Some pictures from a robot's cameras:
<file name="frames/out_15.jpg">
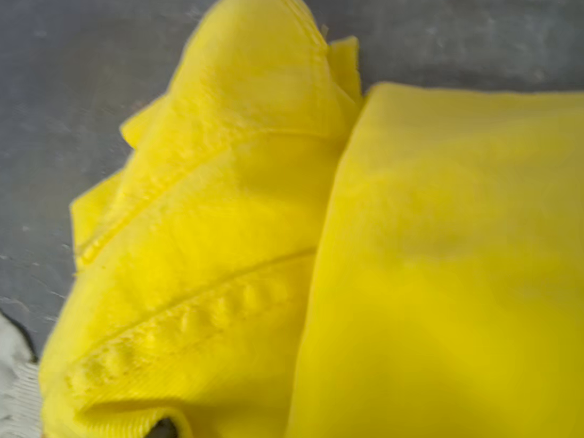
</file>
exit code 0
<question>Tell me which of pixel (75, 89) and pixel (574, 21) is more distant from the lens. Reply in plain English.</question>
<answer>Depth comparison of pixel (75, 89) and pixel (574, 21): the farther is pixel (75, 89).</answer>
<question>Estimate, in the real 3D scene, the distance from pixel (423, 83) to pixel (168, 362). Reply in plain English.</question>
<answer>A string stretched from pixel (423, 83) to pixel (168, 362) would measure 21.9 centimeters.</answer>
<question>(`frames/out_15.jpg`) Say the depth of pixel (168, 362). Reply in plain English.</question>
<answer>The camera is separated from pixel (168, 362) by 10.4 centimeters.</answer>
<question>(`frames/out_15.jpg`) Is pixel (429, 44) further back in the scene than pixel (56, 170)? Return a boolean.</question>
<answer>False</answer>
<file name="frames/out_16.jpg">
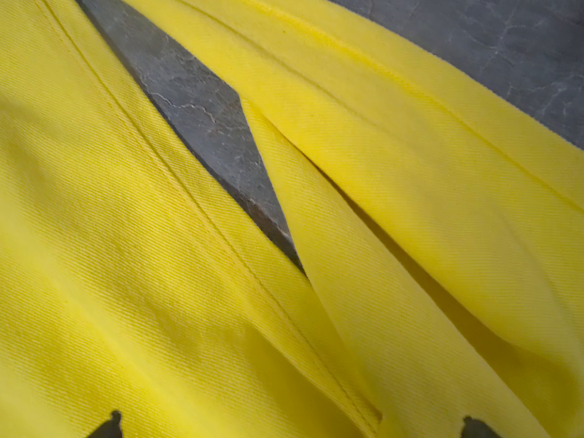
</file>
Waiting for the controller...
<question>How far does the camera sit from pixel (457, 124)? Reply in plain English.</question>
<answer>The distance between the lens and pixel (457, 124) is 18.2 centimeters.</answer>
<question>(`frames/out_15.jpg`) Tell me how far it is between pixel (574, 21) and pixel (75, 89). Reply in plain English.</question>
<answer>As the crow flies, pixel (574, 21) to pixel (75, 89) is 42.7 centimeters.</answer>
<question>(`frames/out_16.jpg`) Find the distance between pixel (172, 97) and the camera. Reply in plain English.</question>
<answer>By my estimate, pixel (172, 97) is 18.5 centimeters from the camera.</answer>
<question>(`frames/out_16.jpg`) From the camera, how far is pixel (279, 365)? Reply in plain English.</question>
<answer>Along the camera's viewing axis, pixel (279, 365) is 16.0 centimeters out.</answer>
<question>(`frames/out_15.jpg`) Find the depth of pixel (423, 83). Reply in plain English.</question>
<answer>Relative to the camera, pixel (423, 83) sits at a depth of 24.0 centimeters.</answer>
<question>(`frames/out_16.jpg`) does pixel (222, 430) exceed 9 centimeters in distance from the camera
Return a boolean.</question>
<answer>True</answer>
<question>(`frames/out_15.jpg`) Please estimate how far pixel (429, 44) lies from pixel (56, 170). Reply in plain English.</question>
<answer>In the real scene, pixel (429, 44) and pixel (56, 170) are separated by 35.9 centimeters, point to point.</answer>
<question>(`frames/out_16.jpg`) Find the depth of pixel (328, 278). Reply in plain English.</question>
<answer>The z-distance from the camera to pixel (328, 278) is 16.2 centimeters.</answer>
